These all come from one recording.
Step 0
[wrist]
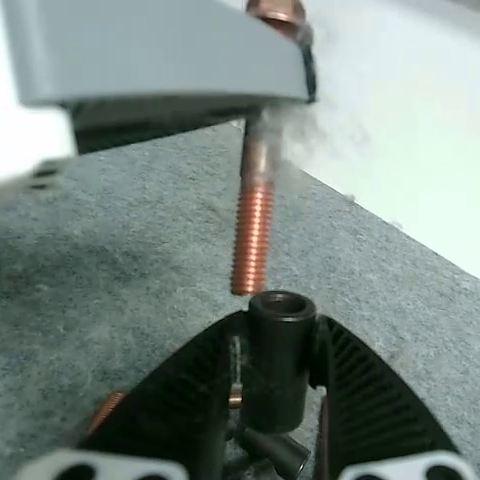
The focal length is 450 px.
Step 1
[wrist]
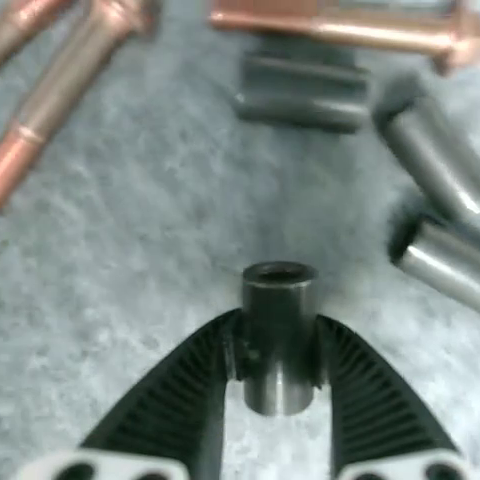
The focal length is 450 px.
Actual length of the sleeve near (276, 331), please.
3.8 cm.
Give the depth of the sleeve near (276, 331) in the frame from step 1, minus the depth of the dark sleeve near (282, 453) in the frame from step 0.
-11.4 cm.
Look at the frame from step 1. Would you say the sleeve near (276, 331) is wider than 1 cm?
Yes.
